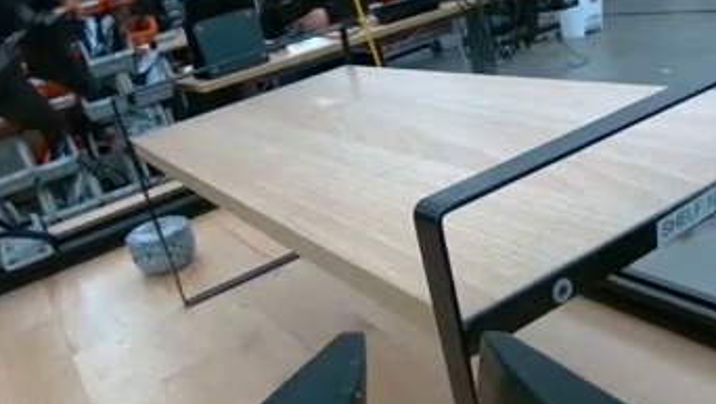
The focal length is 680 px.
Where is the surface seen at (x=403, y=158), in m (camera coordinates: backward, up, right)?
(-0.312, 0.020, 0.020)

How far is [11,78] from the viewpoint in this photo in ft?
1.714

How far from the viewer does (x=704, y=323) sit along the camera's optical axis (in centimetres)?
37.5

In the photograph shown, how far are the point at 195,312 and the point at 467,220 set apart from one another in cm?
37.0

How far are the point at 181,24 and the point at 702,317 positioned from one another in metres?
2.224

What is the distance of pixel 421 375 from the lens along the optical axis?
0.400 metres

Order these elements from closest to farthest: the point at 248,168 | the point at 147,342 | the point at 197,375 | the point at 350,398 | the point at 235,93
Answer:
the point at 350,398, the point at 248,168, the point at 197,375, the point at 147,342, the point at 235,93

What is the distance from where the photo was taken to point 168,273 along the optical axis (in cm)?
64.0

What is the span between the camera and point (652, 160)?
24.3 cm

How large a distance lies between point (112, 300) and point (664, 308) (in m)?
0.459

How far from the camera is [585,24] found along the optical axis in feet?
12.664

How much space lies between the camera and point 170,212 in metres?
0.778

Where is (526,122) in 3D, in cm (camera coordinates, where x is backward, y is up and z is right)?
(-32.2, 3.7, 7.9)

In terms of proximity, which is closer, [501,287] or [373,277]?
[501,287]

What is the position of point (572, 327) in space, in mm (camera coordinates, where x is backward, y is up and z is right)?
(-412, -77, 131)

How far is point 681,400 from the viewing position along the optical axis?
33.2 cm

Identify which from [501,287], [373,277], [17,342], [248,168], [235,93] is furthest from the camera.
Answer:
[235,93]

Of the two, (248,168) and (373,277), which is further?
(248,168)

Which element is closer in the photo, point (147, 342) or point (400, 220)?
point (400, 220)

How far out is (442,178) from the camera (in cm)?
27.4

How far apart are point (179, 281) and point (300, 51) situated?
1.880 meters

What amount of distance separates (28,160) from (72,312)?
1750 millimetres

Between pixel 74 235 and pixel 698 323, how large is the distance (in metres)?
0.630
